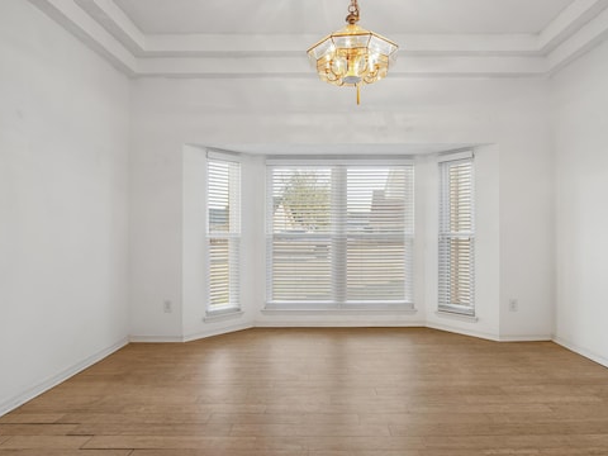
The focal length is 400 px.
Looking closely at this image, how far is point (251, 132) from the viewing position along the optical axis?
430 cm

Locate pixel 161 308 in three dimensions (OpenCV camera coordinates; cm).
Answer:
(-150, 85, 431)

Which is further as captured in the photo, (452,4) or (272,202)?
(272,202)

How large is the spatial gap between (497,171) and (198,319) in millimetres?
3609

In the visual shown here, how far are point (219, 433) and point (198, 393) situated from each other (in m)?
0.66

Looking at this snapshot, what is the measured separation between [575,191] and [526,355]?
5.43 feet

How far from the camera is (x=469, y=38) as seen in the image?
154 inches

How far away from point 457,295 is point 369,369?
175 centimetres

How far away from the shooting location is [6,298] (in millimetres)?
2743

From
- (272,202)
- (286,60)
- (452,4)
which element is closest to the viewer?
(452,4)

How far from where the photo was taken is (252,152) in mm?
4715

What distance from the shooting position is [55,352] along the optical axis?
3203 mm

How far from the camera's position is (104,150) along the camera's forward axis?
3900 mm

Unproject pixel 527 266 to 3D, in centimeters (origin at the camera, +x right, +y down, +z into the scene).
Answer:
(238, 41, 410)

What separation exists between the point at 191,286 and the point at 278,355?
1.28 meters

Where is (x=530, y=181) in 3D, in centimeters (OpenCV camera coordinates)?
(241, -49, 410)

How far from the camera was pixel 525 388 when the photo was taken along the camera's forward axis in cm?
290

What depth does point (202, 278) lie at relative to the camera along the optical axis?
4.48m

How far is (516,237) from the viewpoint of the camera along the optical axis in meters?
4.09

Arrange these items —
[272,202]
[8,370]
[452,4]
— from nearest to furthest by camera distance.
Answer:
[8,370] → [452,4] → [272,202]

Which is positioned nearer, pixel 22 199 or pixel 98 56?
pixel 22 199

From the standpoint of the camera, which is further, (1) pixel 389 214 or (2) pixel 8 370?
(1) pixel 389 214

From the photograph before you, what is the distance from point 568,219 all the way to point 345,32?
117 inches
